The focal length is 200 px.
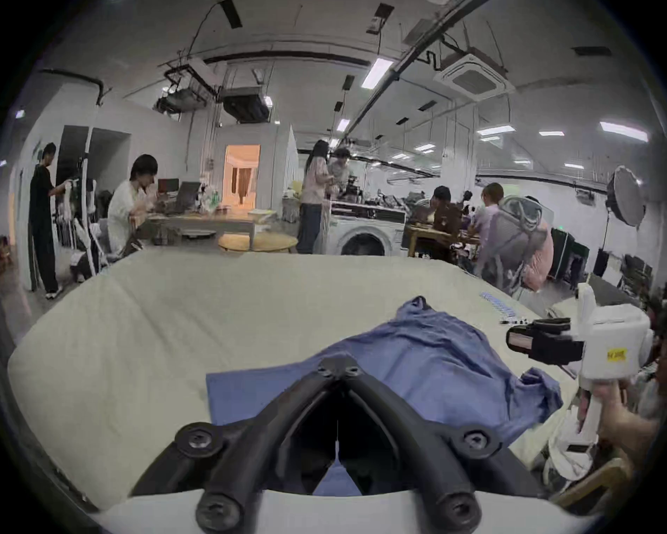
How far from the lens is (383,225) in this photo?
4.680 feet

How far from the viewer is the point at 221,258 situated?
86.0cm

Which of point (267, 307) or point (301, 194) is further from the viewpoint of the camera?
point (301, 194)

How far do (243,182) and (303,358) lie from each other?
248.69 inches

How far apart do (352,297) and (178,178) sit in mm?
6006

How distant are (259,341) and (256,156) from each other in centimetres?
628.2

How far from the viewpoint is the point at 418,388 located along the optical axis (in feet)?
1.009

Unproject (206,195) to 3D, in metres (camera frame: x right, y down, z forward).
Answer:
(-0.723, -0.411, 0.948)

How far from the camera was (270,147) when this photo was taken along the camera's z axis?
511.0 cm

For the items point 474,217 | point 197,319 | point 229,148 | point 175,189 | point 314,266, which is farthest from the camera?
point 229,148

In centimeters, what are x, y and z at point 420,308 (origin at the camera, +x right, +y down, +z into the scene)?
(26.2, 12.5, 55.8)

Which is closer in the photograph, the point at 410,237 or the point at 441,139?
the point at 410,237

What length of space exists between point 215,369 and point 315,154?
8.108ft

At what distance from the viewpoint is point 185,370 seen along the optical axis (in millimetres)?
268

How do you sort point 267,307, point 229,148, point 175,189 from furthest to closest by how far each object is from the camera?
point 229,148
point 175,189
point 267,307

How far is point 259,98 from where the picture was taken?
11.708ft

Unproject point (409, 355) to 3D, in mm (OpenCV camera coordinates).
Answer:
(167, 193, 391)

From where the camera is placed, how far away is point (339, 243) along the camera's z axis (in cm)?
143.6

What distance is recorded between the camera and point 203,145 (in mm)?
4128

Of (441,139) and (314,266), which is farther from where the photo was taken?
(441,139)

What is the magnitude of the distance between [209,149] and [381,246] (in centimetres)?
595.7

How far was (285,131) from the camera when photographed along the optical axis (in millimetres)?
4998

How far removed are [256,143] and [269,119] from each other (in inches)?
35.29
